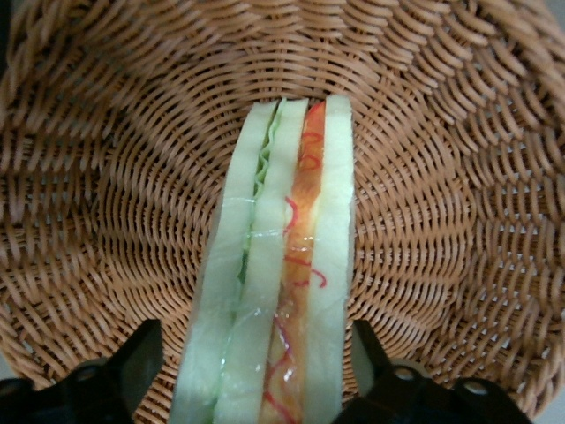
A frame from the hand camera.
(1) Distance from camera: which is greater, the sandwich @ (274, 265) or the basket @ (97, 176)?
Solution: the basket
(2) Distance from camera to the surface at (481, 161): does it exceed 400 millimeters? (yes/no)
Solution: no
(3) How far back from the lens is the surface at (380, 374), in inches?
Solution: 4.4 inches
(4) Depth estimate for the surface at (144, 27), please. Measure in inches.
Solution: 5.9 inches
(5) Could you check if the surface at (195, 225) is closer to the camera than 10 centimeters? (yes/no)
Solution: no
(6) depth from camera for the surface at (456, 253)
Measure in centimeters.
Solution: 18.8 centimeters
